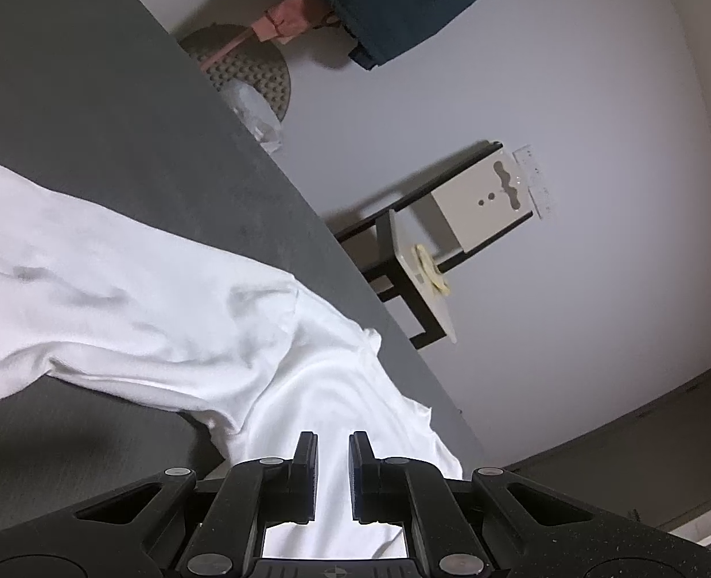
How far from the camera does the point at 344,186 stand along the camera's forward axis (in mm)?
1661

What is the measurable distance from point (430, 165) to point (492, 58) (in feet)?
1.610

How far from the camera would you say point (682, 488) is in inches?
73.07

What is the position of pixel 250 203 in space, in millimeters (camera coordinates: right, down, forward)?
(-96, -80, 388)

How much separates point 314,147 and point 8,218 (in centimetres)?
150.5

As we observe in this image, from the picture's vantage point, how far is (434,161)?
1595 mm

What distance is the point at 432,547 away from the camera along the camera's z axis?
0.198ft

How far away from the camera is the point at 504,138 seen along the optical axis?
153.4cm

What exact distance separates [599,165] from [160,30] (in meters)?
1.727

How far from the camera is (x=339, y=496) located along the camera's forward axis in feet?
0.909

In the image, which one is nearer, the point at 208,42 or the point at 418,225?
the point at 208,42

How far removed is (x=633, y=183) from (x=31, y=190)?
2048 mm

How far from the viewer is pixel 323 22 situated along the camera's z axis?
110.5 centimetres

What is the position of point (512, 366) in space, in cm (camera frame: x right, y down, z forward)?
(83.4, 39.1, 216.1)

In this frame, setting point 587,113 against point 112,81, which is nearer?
point 112,81

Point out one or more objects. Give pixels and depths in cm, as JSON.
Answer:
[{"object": "woven basket", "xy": [249, 69], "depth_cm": 134.5}, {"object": "grey bed", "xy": [65, 101], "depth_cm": 21.7}]

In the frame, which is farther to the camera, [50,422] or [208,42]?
[208,42]

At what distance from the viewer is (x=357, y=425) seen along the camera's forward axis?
362 mm
